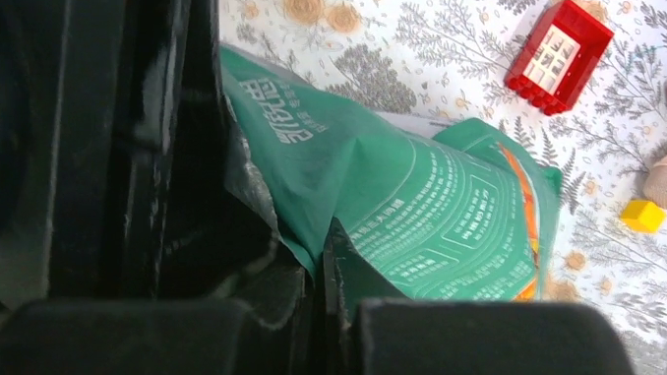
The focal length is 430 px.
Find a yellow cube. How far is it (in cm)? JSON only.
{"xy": [642, 215], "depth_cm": 43.9}
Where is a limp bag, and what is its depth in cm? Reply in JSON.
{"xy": [443, 202], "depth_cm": 17.3}
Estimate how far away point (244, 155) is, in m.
0.125
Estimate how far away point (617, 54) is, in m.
0.467
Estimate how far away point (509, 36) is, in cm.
44.9
